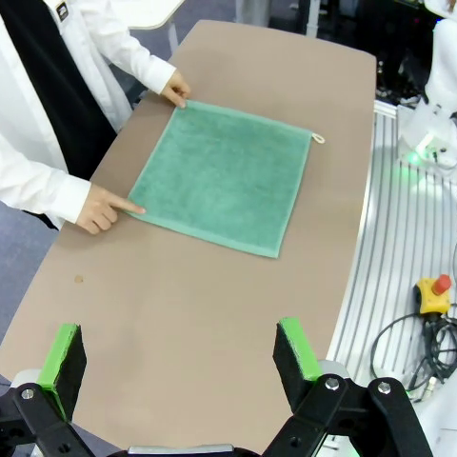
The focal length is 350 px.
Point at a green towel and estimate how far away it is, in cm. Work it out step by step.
Position in the image: (220, 180)
Edges: (152, 153), (295, 197)
Apparent size = sqrt((295 - 152)**2 + (197 - 153)**2) = 150 px
True size ~ 33.6 cm
Depth = focal length * true size / apparent size = 350 * 33.6 / 150 = 78.4 cm
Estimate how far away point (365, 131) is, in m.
0.739
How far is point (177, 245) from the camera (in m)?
0.682
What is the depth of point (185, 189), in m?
0.734
